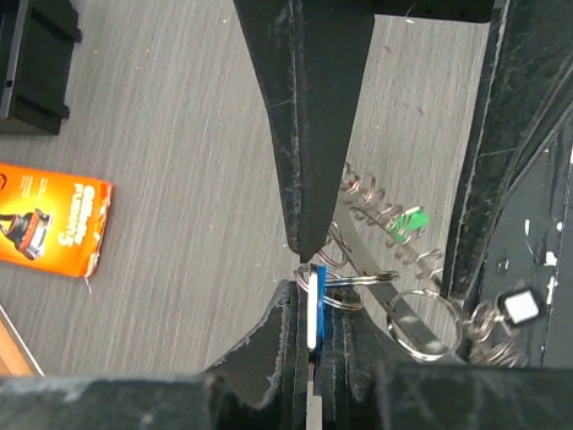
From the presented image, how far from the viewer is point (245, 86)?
503mm

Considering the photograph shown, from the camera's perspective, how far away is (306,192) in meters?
0.12

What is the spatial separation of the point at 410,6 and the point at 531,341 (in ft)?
1.14

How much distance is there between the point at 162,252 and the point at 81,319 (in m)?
0.11

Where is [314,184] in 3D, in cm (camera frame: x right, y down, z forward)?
(0.7, -0.8, 12.1)

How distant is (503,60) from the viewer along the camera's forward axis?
0.279ft

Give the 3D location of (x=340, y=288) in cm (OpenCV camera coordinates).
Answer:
(1.5, 2.0, 12.9)

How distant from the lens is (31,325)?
1.710 feet

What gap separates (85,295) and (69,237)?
63 mm

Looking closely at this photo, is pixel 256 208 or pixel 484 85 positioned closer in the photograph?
pixel 484 85

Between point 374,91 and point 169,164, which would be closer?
point 374,91

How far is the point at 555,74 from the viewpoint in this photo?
8.3 cm

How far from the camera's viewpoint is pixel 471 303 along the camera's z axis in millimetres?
411

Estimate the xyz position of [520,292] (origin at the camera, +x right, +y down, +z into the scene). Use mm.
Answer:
(204, 67, 399)

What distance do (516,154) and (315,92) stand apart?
4.7 centimetres

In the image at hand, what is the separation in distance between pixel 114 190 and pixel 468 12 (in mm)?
452

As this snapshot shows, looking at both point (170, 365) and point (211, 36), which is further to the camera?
point (211, 36)

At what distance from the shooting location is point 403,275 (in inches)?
16.85

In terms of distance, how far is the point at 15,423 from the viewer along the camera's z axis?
32 millimetres

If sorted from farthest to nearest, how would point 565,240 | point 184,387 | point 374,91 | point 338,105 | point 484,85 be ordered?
point 374,91, point 565,240, point 338,105, point 484,85, point 184,387

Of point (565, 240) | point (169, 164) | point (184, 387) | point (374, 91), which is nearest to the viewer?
point (184, 387)

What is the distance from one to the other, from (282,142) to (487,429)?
91 mm

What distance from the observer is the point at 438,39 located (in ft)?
1.50
